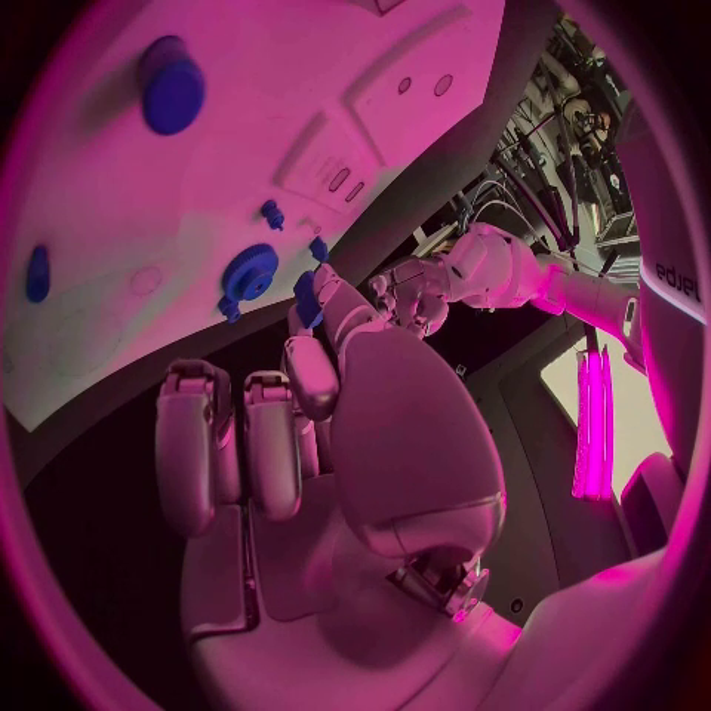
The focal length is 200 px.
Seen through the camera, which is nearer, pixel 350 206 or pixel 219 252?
pixel 219 252

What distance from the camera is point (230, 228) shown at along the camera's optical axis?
122mm

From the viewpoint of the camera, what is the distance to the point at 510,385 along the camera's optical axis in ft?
6.76

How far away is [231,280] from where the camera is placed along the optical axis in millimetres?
157

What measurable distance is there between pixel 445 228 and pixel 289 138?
1573 mm

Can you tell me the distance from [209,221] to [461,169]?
0.48 metres

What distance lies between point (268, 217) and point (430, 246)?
154.1cm

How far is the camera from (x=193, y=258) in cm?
11.3

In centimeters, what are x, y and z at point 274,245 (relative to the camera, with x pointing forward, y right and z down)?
(18.3, -7.5, -8.9)

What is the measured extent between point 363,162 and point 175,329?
0.22 meters

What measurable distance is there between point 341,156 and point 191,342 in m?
0.24

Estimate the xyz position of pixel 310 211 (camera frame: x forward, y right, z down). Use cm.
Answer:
(17.6, -3.8, -11.4)

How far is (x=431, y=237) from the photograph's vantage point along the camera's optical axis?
1366mm

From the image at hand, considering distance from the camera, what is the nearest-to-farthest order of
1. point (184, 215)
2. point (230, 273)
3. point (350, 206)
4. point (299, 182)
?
point (184, 215), point (299, 182), point (230, 273), point (350, 206)

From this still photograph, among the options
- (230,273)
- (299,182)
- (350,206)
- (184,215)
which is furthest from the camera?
(350,206)

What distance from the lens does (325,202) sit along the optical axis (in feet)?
0.55

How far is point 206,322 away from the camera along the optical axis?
0.636ft

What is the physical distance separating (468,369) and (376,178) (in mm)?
3413

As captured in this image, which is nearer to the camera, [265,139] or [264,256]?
[265,139]

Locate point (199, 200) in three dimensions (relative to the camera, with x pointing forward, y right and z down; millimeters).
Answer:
(83, -86, -71)

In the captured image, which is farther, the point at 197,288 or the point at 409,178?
the point at 409,178

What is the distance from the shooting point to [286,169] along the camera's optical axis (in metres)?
0.11

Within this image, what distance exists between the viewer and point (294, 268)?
261 mm
